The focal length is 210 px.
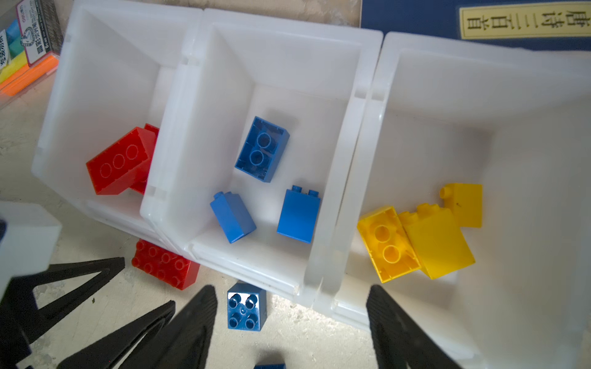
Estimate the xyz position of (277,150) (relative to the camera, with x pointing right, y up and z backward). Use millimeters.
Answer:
(-14, 26, -188)

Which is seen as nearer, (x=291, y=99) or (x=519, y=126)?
(x=519, y=126)

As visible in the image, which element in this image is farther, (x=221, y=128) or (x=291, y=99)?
(x=291, y=99)

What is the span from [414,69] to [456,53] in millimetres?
21

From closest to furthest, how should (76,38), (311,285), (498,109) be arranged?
(311,285), (498,109), (76,38)

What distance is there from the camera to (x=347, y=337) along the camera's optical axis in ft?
0.622

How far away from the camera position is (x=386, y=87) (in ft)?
0.391

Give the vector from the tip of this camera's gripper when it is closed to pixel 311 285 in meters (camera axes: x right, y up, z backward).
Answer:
(0.012, -0.006, -0.027)

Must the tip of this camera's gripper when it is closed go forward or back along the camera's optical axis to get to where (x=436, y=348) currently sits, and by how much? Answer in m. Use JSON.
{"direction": "back", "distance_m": 0.033}

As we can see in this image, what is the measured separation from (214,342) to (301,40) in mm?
268

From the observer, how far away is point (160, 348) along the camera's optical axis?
6.2 centimetres

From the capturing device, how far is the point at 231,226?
0.181 meters

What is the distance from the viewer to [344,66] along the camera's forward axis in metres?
0.144

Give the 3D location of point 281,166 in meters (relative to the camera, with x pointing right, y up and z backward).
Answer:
(-0.011, 0.014, -0.208)

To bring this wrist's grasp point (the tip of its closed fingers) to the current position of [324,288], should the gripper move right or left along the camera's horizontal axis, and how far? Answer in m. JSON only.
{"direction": "right", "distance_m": 0.020}

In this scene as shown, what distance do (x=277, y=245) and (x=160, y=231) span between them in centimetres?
9.9

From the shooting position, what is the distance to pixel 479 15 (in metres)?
0.168

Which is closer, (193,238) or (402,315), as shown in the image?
(402,315)

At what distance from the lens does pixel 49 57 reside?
0.865 ft

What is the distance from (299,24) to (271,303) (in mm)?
220

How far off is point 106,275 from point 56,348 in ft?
0.492

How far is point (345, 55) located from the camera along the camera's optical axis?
0.134 metres

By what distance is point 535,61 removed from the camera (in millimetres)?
105

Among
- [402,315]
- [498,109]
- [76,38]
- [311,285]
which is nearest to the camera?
[402,315]

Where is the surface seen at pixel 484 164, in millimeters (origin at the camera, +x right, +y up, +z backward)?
(160, 13, -174)

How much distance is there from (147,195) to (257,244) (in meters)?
0.100

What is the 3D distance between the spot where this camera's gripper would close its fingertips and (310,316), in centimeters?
12.6
